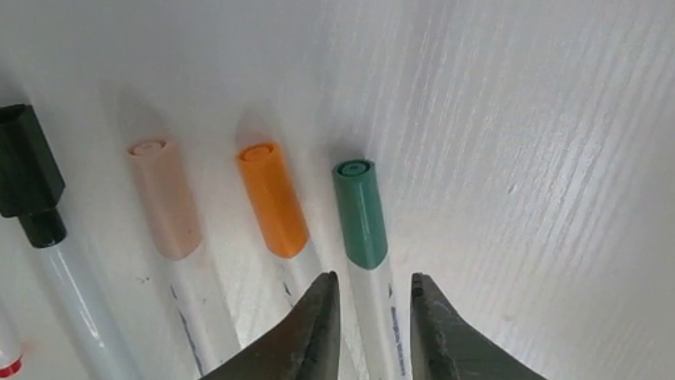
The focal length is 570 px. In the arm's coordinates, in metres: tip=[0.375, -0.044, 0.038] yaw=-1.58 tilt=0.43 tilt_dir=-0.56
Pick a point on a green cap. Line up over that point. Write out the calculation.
Green cap: at (352, 173)
Spot straight below the gripper: (362, 247)
Offset right in the image ≈ -0.002 m
Offset up in the image ≈ 0.022 m
Image right, in the arm's axes = (cos(yaw), sin(yaw)) = (cos(-1.58), sin(-1.58)) = (-0.009, -1.000)
Image up, in the arm's axes = (-sin(yaw), cos(yaw)) = (1.000, -0.009)
Move = offset right × image right + offset up × image up = -0.002 × (-0.009, -1.000) + 0.022 × (1.000, -0.009) = (0.022, 0.002) m
Target = tip + move = (0.375, -0.044) + (0.022, 0.002) = (0.397, -0.042) m
Distance to move = √(0.022² + 0.002²) = 0.022 m
Lined up before the move (within 0.02 m)? 0.022 ≥ 0.02, so no
